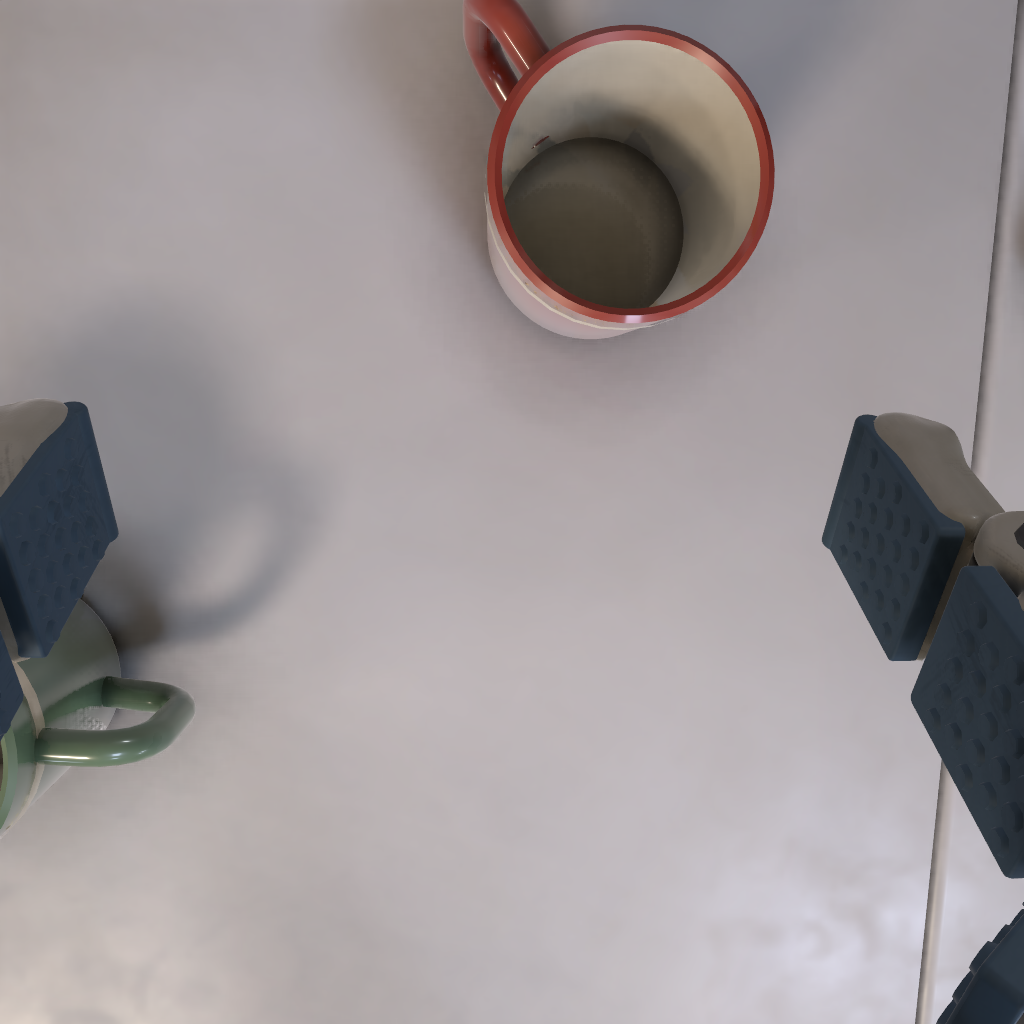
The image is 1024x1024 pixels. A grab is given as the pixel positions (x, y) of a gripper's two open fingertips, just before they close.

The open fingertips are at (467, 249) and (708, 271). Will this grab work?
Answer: Yes

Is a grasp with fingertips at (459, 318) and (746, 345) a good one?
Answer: No

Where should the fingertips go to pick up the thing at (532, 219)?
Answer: [[467, 238], [707, 268]]

